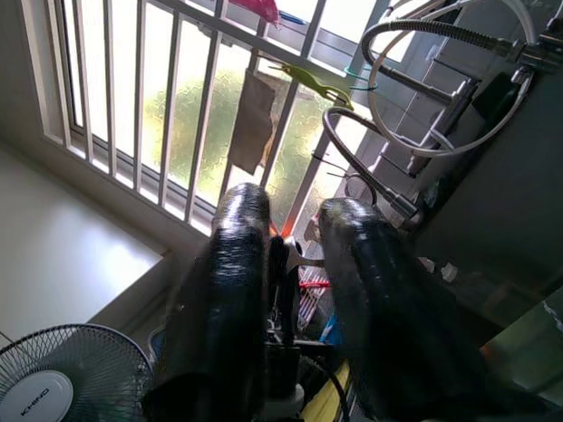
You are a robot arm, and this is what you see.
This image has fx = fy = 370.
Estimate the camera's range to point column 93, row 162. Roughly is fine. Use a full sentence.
Looking through the camera, point column 93, row 162 is about 50 in away.
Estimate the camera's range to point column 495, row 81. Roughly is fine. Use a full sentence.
Looking through the camera, point column 495, row 81 is about 22 in away.
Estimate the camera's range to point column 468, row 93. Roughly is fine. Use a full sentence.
Looking through the camera, point column 468, row 93 is about 22 in away.
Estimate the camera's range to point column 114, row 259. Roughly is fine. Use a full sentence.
Looking through the camera, point column 114, row 259 is about 47 in away.
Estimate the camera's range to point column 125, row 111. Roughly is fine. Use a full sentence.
Looking through the camera, point column 125, row 111 is about 46 in away.
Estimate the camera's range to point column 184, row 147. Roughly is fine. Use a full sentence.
Looking through the camera, point column 184, row 147 is about 44 in away.
